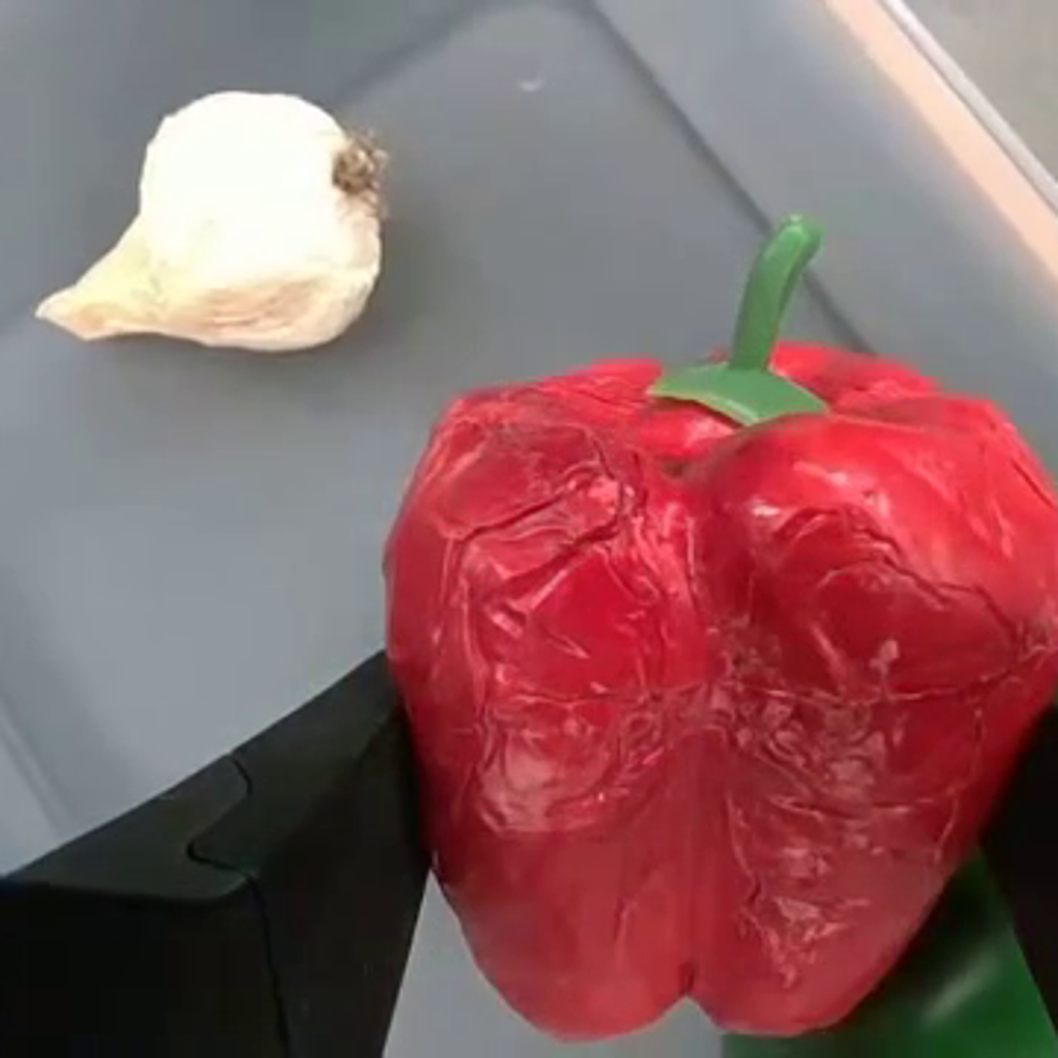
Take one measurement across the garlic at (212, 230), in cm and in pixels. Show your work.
True span ≈ 4.0 cm
Opposite edges: (205, 341), (221, 92)
Span in pixels = √((221 − 205)² + (341 − 92)²) = 250 px
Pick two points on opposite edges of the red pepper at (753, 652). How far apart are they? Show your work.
True span ≈ 6.3 cm
Opposite edges: (427, 827), (1054, 491)
Span in pixels = √((1054 − 427)² + (827 − 491)²) = 711 px
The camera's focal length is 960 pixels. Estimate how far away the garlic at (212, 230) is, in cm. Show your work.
Depth = focal length × true span ÷ span in pixels = 960 × 4.0 ÷ 250 = 15.4 cm
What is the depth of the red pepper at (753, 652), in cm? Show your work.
Depth = focal length × true span ÷ span in pixels = 960 × 6.3 ÷ 711 = 8.5 cm
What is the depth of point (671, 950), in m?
0.089
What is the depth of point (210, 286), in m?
0.153
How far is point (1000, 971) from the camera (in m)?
0.103
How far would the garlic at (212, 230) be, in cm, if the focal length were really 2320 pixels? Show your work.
Depth = focal length × true span ÷ span in pixels = 2320 × 4.0 ÷ 250 = 37.1 cm
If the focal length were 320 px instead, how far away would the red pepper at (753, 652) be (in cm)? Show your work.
Depth = focal length × true span ÷ span in pixels = 320 × 6.3 ÷ 711 = 2.8 cm
